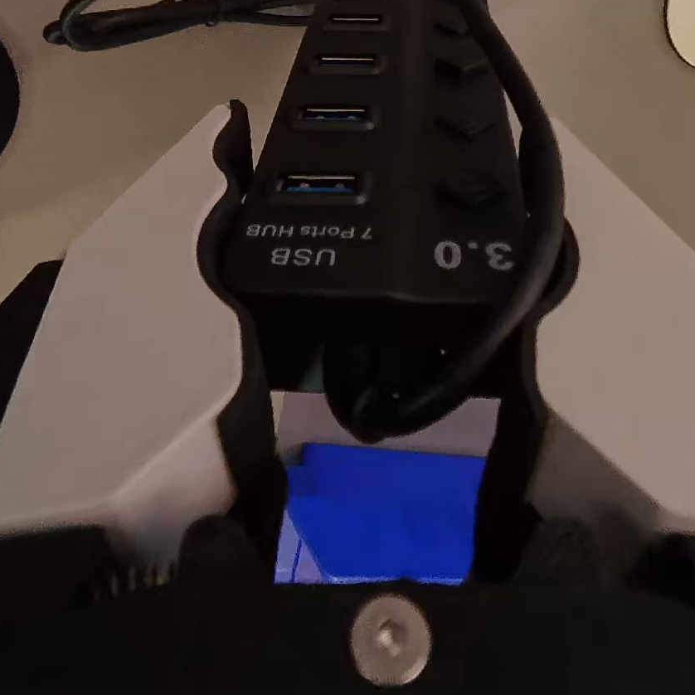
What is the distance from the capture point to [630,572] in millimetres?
72

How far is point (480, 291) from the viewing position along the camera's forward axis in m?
0.091

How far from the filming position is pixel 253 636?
2.26 inches

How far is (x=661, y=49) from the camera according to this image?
29.3cm

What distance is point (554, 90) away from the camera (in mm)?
296

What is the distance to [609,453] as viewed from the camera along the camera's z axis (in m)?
0.070

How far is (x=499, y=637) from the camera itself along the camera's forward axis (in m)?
0.056

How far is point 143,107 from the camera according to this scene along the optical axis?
0.898ft

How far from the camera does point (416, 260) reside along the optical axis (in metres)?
0.094
